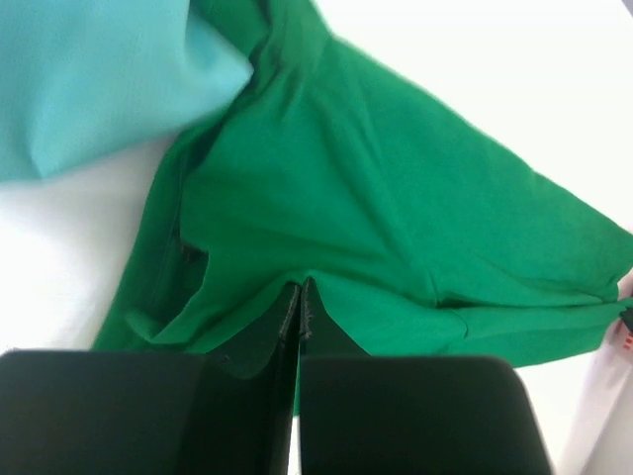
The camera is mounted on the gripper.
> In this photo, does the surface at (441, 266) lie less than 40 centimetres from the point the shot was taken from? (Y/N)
Y.
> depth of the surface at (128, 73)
10.5 centimetres.
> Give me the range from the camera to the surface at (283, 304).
11.3 centimetres.
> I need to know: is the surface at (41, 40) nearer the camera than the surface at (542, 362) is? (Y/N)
Y.
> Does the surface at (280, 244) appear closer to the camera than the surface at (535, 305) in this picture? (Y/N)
Y.
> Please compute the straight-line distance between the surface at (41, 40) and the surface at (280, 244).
12.3 centimetres.
